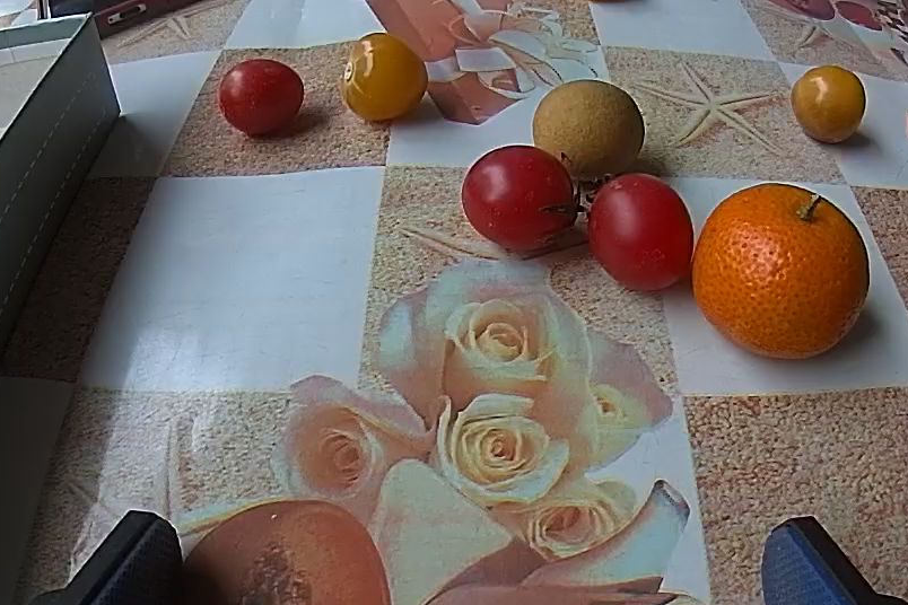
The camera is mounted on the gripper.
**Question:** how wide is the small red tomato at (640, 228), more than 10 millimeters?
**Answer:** yes

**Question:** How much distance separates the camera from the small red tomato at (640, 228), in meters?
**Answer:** 0.142 meters

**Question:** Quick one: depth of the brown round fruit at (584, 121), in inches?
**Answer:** 6.3 inches

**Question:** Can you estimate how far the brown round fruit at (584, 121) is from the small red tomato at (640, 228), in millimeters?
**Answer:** 35 millimeters

